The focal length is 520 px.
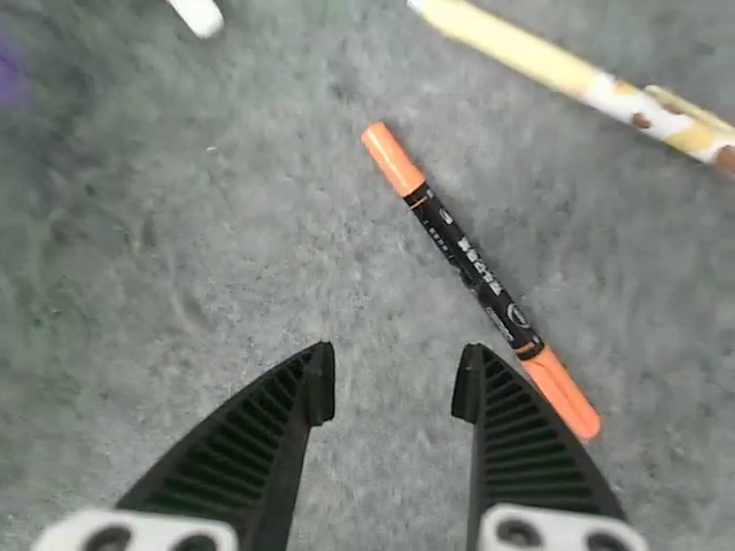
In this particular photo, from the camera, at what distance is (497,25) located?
0.17m

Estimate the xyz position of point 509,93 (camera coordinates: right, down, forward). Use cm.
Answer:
(4.5, -6.3, 17.9)

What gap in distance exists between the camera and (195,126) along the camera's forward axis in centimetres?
17.7

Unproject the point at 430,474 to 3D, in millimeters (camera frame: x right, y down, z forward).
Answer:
(20, 79, 207)

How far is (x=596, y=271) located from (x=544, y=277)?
0.063ft

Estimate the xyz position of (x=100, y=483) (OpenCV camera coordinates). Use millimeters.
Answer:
(-108, 81, 202)

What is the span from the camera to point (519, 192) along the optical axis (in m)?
0.18

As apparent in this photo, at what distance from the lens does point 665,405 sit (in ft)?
0.67

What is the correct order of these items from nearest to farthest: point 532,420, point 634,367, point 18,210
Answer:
point 532,420 < point 18,210 < point 634,367

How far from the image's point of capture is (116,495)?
0.668ft

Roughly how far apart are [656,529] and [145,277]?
0.23m

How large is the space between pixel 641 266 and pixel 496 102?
0.08m

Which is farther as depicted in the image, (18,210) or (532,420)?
(18,210)

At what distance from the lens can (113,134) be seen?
6.95 inches

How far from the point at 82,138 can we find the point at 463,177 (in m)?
0.13

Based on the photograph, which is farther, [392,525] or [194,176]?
[392,525]

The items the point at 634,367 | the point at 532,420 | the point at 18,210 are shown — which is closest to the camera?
the point at 532,420

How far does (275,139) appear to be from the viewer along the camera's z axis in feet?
0.59

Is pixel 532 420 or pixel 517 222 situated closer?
pixel 532 420

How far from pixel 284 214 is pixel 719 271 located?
162 mm

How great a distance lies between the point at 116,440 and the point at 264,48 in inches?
6.06

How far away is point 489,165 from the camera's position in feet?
0.60

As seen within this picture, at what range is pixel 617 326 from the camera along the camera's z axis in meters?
0.20
